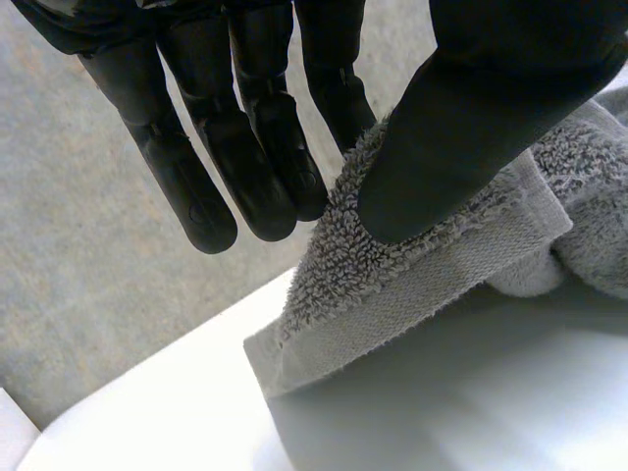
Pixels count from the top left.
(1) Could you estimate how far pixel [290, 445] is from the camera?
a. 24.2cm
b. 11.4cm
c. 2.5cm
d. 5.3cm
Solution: a
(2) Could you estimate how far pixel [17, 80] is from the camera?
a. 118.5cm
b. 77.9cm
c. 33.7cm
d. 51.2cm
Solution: d
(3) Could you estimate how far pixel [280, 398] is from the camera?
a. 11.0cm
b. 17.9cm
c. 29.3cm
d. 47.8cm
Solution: c
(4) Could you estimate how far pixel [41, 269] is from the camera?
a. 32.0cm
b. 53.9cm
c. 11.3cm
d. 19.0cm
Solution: b
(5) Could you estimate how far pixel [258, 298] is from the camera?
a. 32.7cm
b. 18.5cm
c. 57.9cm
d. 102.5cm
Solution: c
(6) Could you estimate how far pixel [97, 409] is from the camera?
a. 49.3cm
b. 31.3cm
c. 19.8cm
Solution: a
